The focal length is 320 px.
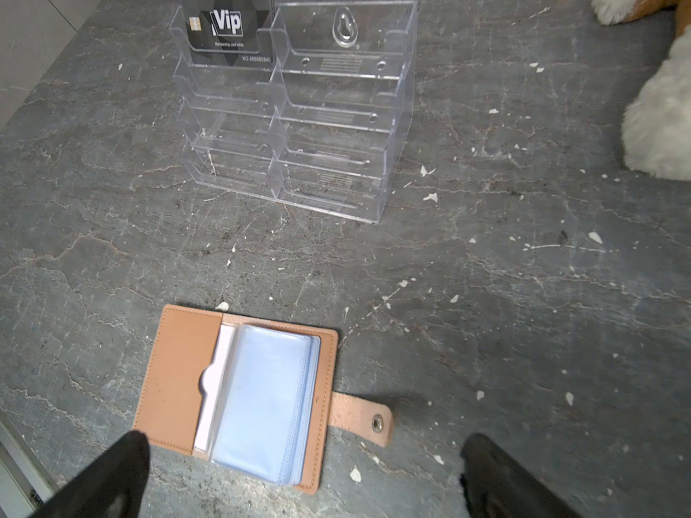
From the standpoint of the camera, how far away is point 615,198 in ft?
0.832

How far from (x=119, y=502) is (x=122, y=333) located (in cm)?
26.4

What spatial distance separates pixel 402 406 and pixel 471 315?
0.256 ft

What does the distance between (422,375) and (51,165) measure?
49.6cm

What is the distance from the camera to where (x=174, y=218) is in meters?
0.312

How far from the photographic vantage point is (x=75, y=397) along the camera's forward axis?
26.6 cm

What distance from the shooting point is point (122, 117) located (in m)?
0.378

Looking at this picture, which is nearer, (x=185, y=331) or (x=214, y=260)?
(x=185, y=331)

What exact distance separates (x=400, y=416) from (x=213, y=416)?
14.1 centimetres

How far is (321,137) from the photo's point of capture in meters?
0.315

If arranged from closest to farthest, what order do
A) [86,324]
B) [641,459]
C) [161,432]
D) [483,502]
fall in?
[483,502]
[641,459]
[161,432]
[86,324]

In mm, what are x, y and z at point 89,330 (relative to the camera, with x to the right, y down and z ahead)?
(-253, 66, 287)

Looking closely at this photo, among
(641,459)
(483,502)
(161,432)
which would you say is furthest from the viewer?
(161,432)

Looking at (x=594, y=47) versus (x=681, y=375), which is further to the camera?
(x=594, y=47)

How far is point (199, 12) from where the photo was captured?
0.834 feet

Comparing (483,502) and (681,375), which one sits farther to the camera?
(681,375)

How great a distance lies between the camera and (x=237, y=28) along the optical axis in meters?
0.251

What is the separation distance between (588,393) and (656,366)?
1.61 inches

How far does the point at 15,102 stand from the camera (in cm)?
48.3

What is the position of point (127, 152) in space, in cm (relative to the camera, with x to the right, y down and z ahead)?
(-26.2, -12.0, 35.6)

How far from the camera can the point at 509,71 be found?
11.92 inches

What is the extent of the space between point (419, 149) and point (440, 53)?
0.101 meters

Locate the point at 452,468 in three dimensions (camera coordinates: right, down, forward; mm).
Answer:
(67, 126, 213)
